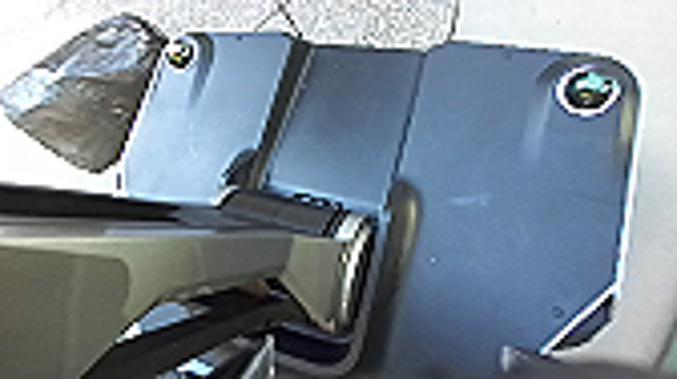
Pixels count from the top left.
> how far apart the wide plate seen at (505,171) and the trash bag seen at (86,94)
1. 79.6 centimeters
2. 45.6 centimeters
1
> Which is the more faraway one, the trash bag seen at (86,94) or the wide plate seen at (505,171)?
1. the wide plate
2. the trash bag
2
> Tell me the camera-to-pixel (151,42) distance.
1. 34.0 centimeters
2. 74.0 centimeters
2
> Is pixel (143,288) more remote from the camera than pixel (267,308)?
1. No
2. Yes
1
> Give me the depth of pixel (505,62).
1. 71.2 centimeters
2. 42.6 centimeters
2
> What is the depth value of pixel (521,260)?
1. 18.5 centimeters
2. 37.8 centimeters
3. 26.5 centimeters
2
